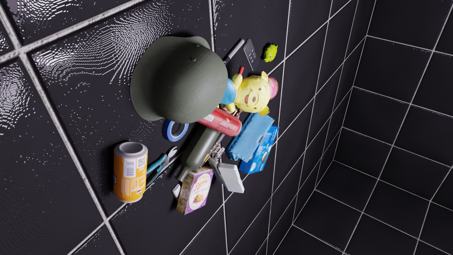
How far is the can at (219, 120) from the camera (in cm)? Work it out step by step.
Endpoints: (197, 121), (241, 126)
Real size ≈ 13.7 cm
Apparent size = √((241 - 197)² + (126 - 121)²) = 44 px
Focal length ≈ 320 px
Depth = focal length · real size / apparent size = 320 · 13.7 / 44 = 99.6 cm
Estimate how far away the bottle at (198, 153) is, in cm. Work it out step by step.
Endpoints: (210, 128), (178, 180)
Real size ≈ 19.6 cm
Apparent size = √((210 - 178)² + (180 - 128)²) = 61 px
Depth = focal length · real size / apparent size = 320 · 19.6 / 61 = 102.8 cm
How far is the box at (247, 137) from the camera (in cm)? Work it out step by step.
Endpoints: (262, 115), (234, 160)
Real size ≈ 21.9 cm
Apparent size = √((262 - 234)² + (160 - 115)²) = 53 px
Depth = focal length · real size / apparent size = 320 · 21.9 / 53 = 132.2 cm
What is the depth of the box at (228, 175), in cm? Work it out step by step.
Endpoints: (209, 157), (243, 192)
Real size ≈ 18.3 cm
Apparent size = √((243 - 209)² + (192 - 157)²) = 49 px
Depth = focal length · real size / apparent size = 320 · 18.3 / 49 = 119.5 cm
